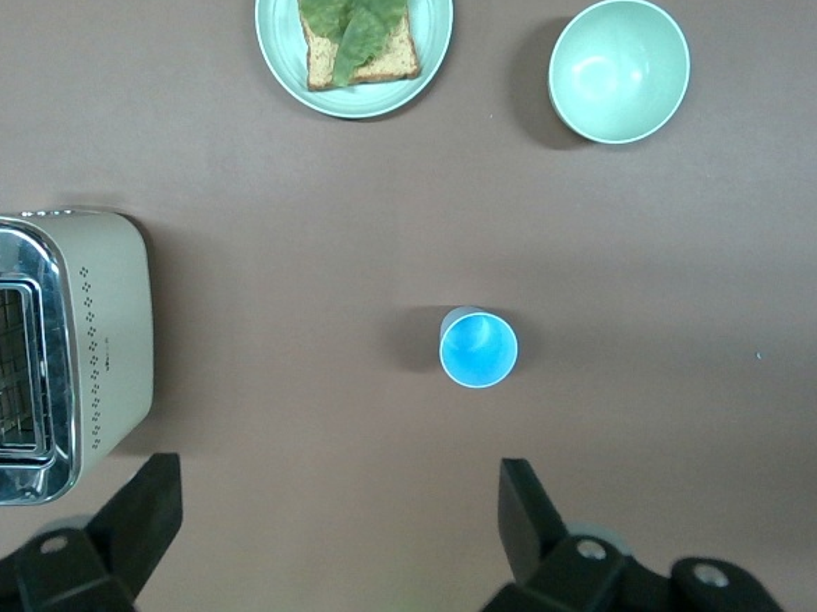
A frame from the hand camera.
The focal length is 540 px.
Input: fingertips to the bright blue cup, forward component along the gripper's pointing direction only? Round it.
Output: approximately 0.43 m
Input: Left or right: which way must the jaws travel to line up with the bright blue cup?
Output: right
